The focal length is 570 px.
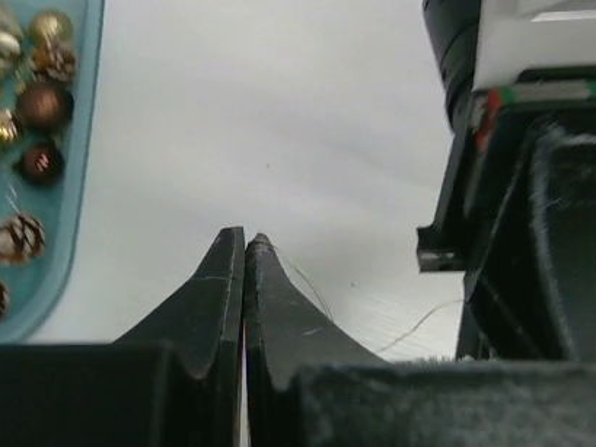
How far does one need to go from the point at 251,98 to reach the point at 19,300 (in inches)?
10.62

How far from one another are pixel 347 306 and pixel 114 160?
9.07 inches

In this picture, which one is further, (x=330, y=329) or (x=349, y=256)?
(x=349, y=256)

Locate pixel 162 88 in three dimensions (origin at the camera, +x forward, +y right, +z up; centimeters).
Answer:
(51.3, -12.6, 12.6)

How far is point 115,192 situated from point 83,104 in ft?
0.291

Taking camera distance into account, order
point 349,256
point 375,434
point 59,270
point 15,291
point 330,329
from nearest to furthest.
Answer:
point 375,434, point 330,329, point 59,270, point 15,291, point 349,256

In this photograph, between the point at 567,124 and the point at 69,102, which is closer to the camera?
the point at 567,124

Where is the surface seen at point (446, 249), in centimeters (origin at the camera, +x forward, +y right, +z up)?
(21.8, 5.4, -0.9)

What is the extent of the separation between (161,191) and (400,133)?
23.6 cm

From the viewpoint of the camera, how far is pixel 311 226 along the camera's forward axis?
49.5 centimetres

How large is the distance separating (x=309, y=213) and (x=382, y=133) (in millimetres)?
116

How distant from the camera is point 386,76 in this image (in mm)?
579

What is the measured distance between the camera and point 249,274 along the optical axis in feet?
0.369

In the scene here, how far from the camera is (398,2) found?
623mm

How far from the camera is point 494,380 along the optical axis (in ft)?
0.114

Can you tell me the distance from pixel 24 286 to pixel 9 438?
42.5 cm

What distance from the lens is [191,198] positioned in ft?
1.568

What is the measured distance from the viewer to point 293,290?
105 mm

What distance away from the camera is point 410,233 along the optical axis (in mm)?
515

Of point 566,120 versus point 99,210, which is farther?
point 99,210

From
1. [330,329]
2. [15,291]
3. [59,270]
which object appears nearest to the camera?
[330,329]

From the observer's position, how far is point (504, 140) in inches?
6.30

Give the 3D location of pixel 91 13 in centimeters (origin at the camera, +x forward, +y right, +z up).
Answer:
(43.3, -16.7, 17.0)
